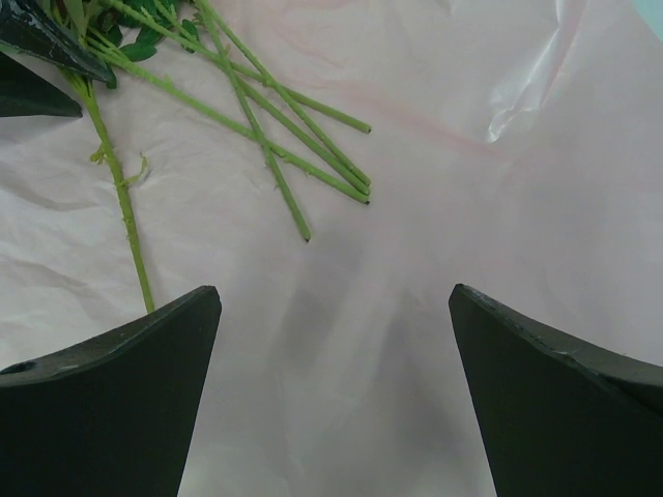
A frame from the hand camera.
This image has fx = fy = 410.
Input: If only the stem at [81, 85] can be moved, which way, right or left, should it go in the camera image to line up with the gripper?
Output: right
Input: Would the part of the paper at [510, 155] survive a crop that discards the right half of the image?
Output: no
